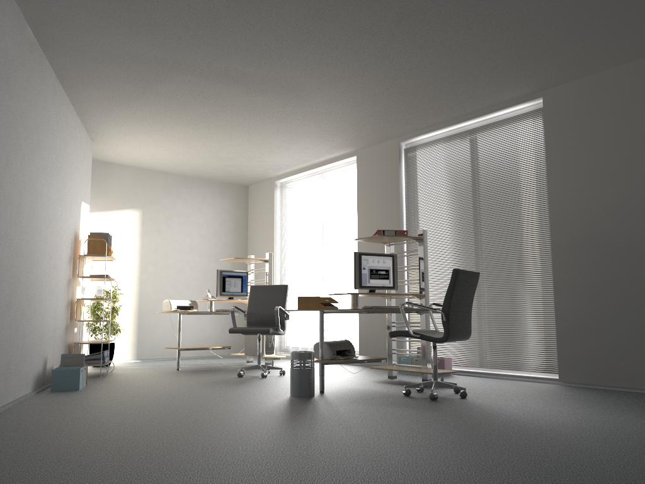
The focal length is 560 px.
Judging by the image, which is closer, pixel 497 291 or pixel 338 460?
pixel 338 460

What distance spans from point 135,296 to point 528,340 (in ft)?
18.7

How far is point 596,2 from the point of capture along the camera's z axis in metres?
4.19

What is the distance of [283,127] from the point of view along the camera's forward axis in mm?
6937

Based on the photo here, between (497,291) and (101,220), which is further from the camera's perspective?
(101,220)

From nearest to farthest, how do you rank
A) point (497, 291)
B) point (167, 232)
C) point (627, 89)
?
point (627, 89), point (497, 291), point (167, 232)

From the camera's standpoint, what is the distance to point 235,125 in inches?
269

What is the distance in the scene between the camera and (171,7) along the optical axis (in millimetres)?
4233

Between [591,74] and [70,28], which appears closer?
[70,28]

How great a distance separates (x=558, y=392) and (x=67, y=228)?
522 cm

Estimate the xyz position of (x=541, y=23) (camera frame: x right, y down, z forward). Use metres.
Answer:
(1.76, -1.75, 4.48)

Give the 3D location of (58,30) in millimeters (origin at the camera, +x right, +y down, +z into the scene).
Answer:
(-2151, -1725, 4559)

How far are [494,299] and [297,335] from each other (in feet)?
11.7

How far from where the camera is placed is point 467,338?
4815 millimetres

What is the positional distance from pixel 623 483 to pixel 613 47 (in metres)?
3.99

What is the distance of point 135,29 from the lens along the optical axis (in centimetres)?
454

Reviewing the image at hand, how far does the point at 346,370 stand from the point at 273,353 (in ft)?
3.64

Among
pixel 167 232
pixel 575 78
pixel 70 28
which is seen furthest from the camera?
pixel 167 232

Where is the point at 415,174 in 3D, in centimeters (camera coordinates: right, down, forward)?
(119, -87, 717)

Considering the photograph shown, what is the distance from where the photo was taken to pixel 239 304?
9.68 meters

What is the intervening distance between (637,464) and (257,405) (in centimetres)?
258

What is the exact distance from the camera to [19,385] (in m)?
4.51

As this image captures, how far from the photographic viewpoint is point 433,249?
6858 mm
